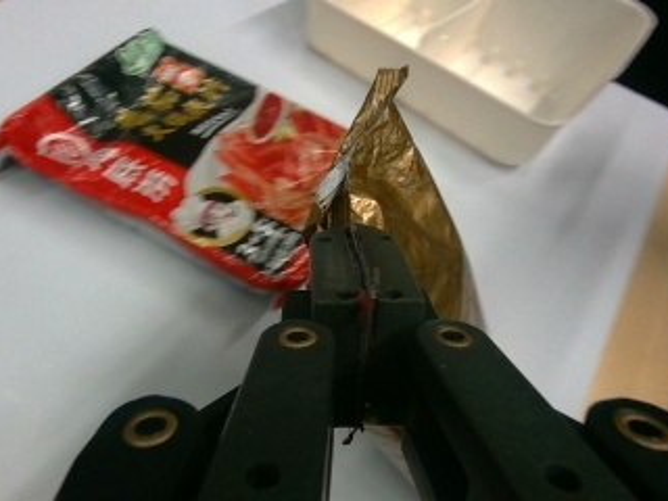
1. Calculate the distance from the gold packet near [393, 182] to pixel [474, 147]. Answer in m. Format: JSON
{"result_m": 0.235}
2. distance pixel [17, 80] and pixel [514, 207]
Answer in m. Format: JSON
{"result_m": 0.361}
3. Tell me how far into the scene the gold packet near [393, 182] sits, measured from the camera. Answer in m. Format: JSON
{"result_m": 0.148}
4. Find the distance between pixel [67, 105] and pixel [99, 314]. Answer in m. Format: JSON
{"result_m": 0.132}
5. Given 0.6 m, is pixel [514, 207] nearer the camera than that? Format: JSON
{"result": true}
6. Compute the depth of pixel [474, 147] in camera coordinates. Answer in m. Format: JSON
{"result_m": 0.357}
